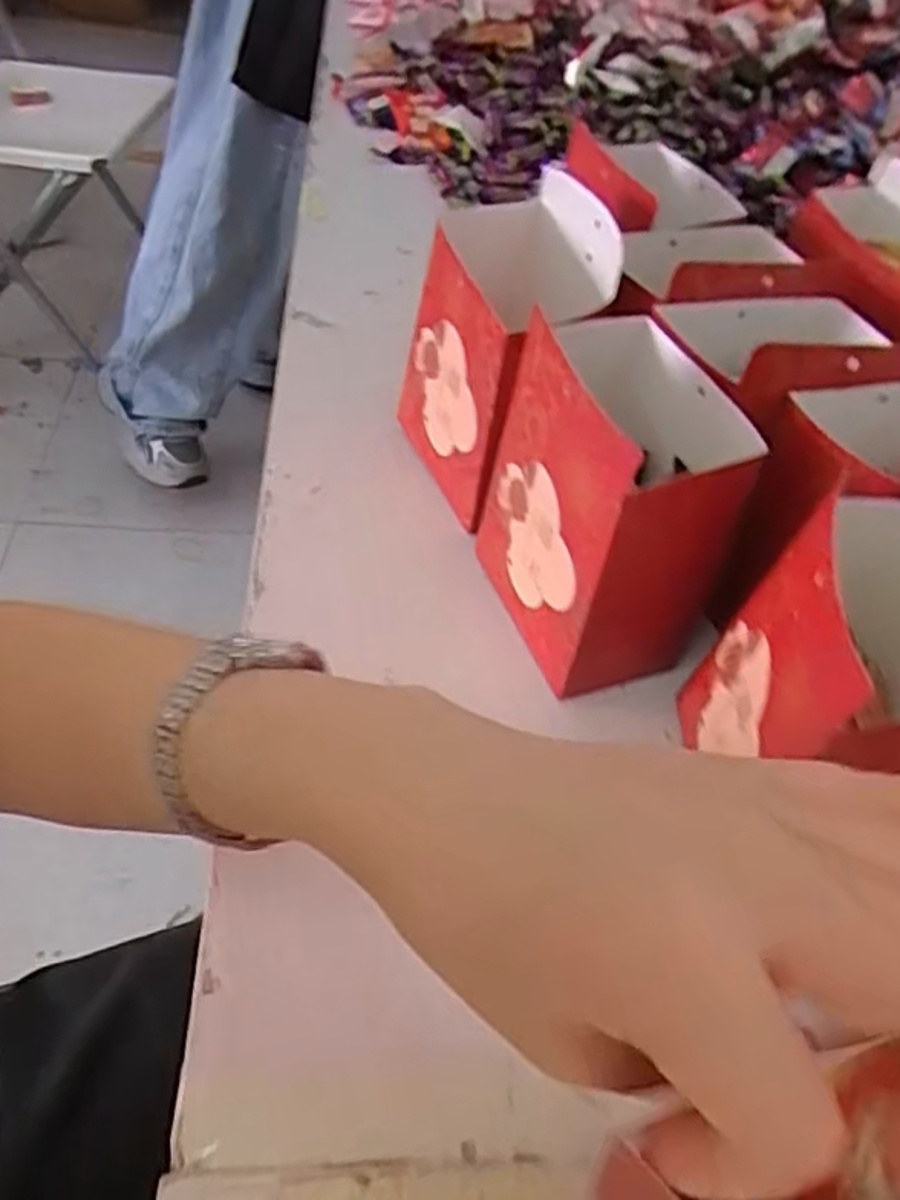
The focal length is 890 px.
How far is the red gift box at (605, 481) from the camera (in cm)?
38.8
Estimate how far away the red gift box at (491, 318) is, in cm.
46.8
